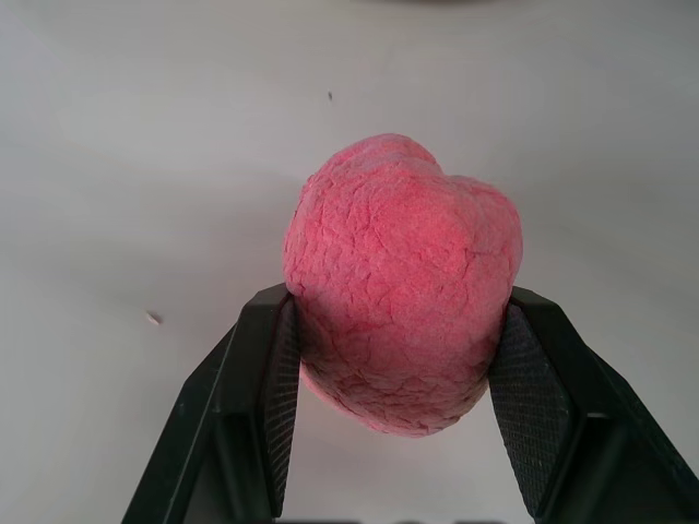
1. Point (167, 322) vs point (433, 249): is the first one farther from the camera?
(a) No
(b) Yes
b
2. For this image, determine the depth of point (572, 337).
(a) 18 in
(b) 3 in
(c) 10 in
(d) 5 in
b
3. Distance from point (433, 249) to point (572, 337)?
1 in
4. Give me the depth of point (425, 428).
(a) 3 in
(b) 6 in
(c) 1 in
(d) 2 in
a
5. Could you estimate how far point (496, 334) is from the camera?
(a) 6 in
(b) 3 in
b
